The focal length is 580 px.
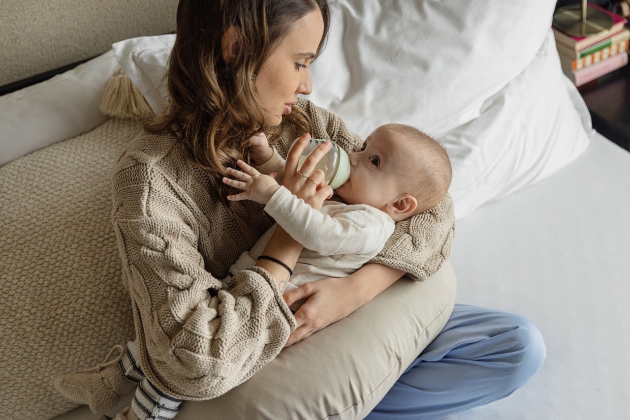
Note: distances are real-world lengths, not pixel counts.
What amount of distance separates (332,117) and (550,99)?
819 millimetres

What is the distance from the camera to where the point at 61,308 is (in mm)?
1176

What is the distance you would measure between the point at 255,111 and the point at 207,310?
1.19 ft

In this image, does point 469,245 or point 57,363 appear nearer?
point 57,363

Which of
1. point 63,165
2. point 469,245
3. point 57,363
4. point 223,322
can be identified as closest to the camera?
point 223,322

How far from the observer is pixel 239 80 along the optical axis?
3.27 ft

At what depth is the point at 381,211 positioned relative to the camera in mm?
1156

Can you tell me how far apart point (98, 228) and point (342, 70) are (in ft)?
2.50

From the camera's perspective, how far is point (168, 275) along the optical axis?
948 millimetres

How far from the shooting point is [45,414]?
114cm

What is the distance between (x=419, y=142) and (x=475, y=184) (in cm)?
47

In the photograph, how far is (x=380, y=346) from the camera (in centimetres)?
107

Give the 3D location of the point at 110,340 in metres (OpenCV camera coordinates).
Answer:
(-0.42, 0.27, 1.18)

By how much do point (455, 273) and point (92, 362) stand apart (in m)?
0.92

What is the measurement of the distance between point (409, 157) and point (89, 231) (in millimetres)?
713

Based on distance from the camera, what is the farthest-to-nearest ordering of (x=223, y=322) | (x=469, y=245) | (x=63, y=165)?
(x=469, y=245)
(x=63, y=165)
(x=223, y=322)

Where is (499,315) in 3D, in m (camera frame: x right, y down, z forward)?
(0.40, 0.23, 1.24)

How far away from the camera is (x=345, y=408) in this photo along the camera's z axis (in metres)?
1.03

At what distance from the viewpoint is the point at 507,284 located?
1486 millimetres

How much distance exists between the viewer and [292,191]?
1045mm

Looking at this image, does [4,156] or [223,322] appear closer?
[223,322]

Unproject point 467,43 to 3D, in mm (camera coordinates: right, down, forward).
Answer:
(424, -465, 1602)
